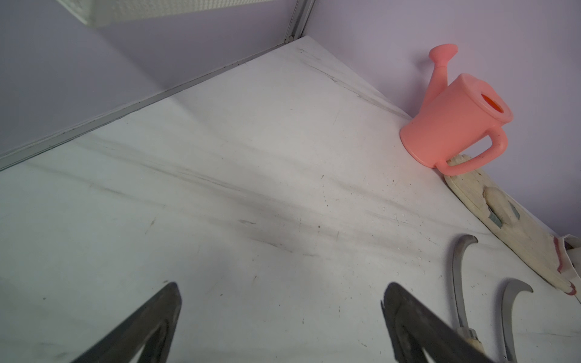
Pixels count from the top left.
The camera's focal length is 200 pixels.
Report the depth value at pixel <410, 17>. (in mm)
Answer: Approximately 394mm
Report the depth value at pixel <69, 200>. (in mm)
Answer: Approximately 164mm
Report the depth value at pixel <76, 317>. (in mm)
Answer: Approximately 134mm
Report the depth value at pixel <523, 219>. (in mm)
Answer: Approximately 386mm
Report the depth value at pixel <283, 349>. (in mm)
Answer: Approximately 165mm
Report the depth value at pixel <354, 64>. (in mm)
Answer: Approximately 491mm
